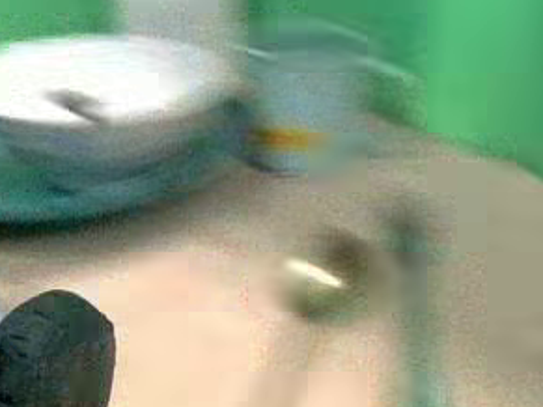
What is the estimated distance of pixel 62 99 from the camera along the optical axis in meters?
0.50

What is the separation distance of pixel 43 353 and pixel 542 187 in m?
0.42

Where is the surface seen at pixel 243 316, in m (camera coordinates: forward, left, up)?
(0.342, 0.013, -0.052)

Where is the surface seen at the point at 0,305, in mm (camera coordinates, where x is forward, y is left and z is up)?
(356, 126, -48)

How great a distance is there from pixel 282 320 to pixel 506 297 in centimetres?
10.7

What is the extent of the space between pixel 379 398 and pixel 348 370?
2.0 cm

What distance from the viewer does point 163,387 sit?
0.990 feet

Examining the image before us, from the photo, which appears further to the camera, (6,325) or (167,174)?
(167,174)

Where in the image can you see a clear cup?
[312, 94]

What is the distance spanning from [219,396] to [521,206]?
0.746 ft

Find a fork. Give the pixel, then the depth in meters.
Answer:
(418,329), 0.330 meters

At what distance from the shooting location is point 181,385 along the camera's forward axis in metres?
0.30

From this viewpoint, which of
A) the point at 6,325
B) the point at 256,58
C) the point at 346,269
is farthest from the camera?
the point at 256,58

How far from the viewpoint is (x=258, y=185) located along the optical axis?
45.5 cm

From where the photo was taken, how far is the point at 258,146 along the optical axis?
47.3 centimetres

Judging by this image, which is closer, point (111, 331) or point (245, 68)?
point (111, 331)

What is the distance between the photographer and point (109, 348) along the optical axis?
0.10 meters

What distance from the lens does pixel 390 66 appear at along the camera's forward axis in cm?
53.6

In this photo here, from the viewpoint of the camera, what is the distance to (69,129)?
390 mm
